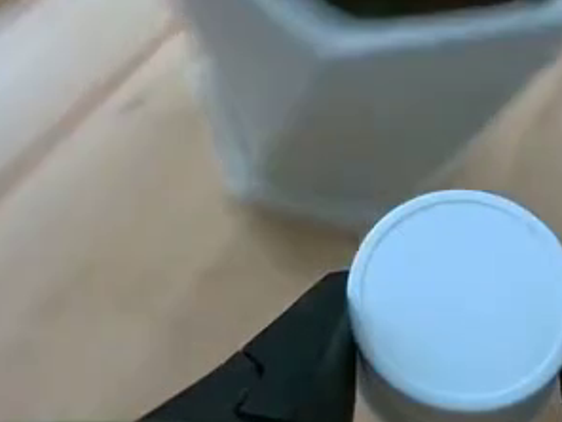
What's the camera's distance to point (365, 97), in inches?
7 in
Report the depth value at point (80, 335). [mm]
249 mm
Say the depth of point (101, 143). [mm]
287 mm
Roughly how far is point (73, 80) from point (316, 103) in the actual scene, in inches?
7 in
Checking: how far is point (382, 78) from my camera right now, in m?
0.15 m
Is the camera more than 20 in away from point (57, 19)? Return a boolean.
false
